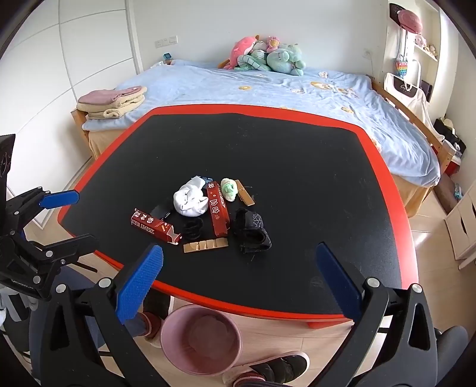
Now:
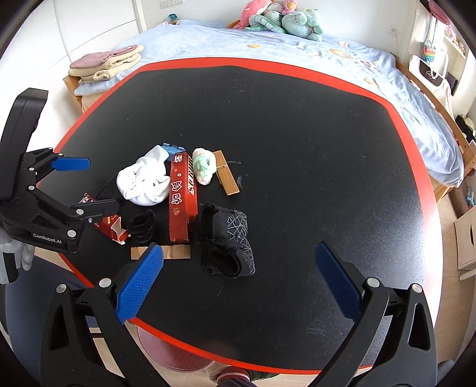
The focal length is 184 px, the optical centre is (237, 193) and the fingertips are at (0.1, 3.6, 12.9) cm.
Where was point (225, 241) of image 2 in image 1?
[253, 227]
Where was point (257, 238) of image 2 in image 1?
[269, 228]
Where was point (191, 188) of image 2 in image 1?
[223, 203]
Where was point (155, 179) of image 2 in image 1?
[198, 199]
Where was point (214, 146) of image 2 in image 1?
[232, 177]
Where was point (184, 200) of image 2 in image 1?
[221, 210]
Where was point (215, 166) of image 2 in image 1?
[237, 189]
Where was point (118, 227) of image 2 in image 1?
[172, 232]
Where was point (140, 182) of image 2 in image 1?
[191, 199]
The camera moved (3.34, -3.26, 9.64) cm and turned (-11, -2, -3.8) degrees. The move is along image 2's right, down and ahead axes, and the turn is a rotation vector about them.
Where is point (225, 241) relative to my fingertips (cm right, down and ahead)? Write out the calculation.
In image 1: (253, 227)
Lens distortion: small
With the camera's turn undone = (253, 227) rotated by (11, 2, 3.8) degrees = (258, 193)
Disparity in y = 193 - 241 = -48 px
Pixels from centre = 193 - 193 = 0 px
Depth = (focal length * move down - pixels from centre * move ahead) / disparity = (184 * (-3.26) - 0 * 9.64) / (-48) = (-599.84 - 0) / (-48) = -599.84 / (-48) = 12.5 cm
Right of the camera ~ -0.9 cm
Down from the camera ~ 3.4 cm
Offset = (right, down, depth) - fingertips = (-0.9, 3.4, 12.5) - (0.1, 3.6, 12.9) = (-1.0, -0.2, -0.4) cm
Would the fingertips close on that exact spot? yes
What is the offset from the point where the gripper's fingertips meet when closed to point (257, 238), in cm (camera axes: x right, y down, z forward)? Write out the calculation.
In image 1: (269, 228)
Lens distortion: small
With the camera's turn undone = (269, 228) rotated by (11, 2, 3.8) degrees = (274, 195)
Disparity in y = 195 - 238 = -43 px
Pixels from centre = 195 - 193 = 2 px
Depth = (focal length * move down - pixels from centre * move ahead) / disparity = (184 * (-3.26) - 2 * 9.64) / (-43) = (-599.84 - 19.28) / (-43) = -619.12 / (-43) = 14.4 cm
Right of the camera = (x - centre x) * depth / focal length = (257 - 237) * 14.4 / 184 = 1.6 cm
Down from the camera = (y - centre y) * depth / focal length = (238 - 193) * 14.4 / 184 = 3.5 cm
Offset = (right, down, depth) - fingertips = (1.6, 3.5, 14.4) - (0.1, 3.6, 12.9) = (1.5, -0.1, 1.5) cm
Would the fingertips close on that exact spot? maybe
